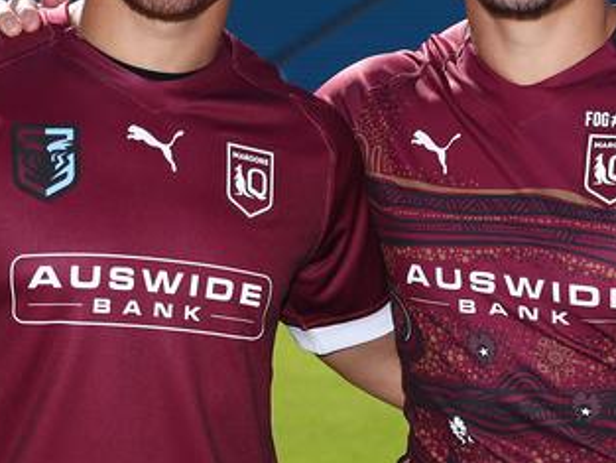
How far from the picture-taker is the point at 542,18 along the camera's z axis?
2817 mm

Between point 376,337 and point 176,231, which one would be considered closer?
point 176,231

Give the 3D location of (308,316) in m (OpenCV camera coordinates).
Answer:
(0.00, 0.16, 3.17)

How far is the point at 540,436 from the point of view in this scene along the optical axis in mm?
2663

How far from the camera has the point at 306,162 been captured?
282 centimetres

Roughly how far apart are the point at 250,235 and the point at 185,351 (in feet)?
0.75

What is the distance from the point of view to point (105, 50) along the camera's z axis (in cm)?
277

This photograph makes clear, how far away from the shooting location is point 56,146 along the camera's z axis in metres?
2.66

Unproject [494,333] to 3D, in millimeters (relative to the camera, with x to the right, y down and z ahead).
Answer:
(292, 160, 2691)

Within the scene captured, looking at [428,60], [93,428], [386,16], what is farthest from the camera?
[386,16]

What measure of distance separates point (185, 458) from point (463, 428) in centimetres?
45

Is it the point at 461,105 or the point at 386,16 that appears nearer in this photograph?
the point at 461,105

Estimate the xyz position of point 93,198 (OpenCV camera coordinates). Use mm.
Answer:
(-326, -51, 2627)

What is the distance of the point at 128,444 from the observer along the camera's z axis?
2.55m

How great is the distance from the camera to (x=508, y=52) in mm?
2844

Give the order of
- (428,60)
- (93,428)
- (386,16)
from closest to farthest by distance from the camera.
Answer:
(93,428), (428,60), (386,16)

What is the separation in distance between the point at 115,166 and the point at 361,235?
1.66 feet

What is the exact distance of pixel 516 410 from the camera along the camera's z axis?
8.72 ft

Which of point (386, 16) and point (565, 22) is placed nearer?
point (565, 22)

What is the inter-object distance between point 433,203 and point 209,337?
0.46 m

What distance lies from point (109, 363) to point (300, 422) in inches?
226

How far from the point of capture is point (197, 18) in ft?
9.11

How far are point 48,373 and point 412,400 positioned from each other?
63cm
